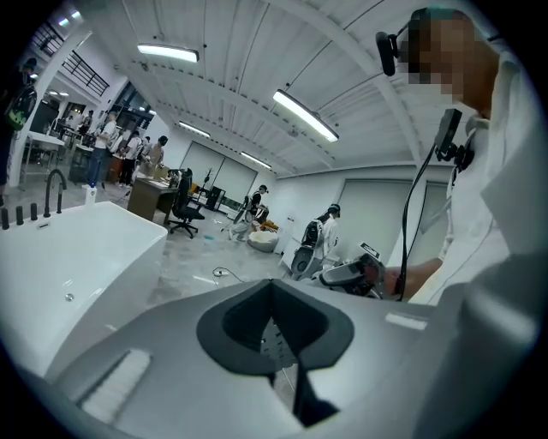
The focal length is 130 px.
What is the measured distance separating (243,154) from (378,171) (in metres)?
4.175

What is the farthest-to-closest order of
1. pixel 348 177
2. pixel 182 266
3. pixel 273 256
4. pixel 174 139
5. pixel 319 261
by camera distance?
pixel 174 139 → pixel 273 256 → pixel 348 177 → pixel 319 261 → pixel 182 266

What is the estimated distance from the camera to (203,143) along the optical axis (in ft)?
14.491

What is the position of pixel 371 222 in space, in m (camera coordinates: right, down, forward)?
(1.915, 0.100, 2.123)

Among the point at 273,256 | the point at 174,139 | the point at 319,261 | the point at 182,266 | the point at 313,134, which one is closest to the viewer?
the point at 182,266

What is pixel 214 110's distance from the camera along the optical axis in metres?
2.710

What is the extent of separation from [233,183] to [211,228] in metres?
2.175

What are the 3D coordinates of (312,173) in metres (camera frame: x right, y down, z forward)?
(1.321, -1.431, 3.990)

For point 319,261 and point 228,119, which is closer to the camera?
point 319,261

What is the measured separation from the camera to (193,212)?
2256 millimetres

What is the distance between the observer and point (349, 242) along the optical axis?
2.373 meters

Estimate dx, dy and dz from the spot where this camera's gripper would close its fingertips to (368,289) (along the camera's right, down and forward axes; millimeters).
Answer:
(186, 91, 92)

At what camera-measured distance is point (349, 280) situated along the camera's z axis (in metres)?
0.198

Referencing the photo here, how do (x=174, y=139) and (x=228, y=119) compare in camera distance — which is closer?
(x=228, y=119)

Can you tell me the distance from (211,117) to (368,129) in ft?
13.154

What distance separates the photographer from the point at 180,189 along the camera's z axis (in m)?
2.012

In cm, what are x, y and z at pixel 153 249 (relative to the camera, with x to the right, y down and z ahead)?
(-82.8, 22.9, 70.4)

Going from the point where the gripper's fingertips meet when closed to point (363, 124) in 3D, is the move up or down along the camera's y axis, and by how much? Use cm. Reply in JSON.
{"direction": "up", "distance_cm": 151.9}

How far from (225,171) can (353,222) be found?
456.3 cm

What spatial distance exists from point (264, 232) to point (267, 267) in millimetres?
1390

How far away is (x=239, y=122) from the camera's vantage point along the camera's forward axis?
9.892 ft

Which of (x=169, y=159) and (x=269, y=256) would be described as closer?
(x=269, y=256)

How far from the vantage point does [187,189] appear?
2.018 metres

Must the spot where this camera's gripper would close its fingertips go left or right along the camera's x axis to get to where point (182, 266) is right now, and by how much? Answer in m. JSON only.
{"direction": "left", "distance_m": 1.151}

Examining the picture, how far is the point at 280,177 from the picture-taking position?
17.583 ft

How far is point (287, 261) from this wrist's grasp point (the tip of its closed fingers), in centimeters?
290.0

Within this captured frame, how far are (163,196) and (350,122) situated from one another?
3577 mm
